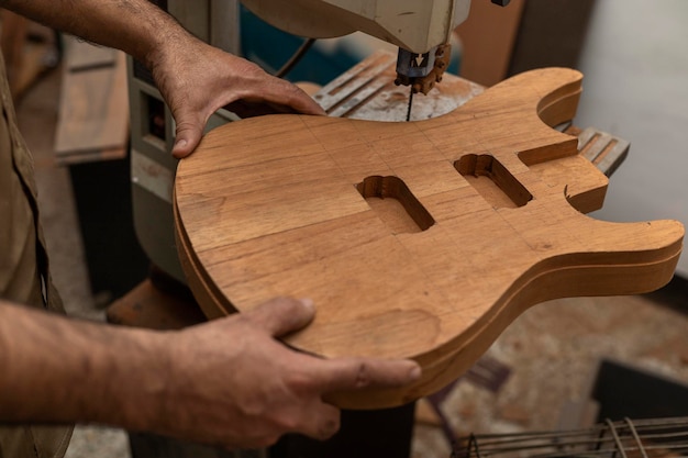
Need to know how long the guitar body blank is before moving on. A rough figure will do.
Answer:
about 420 millimeters
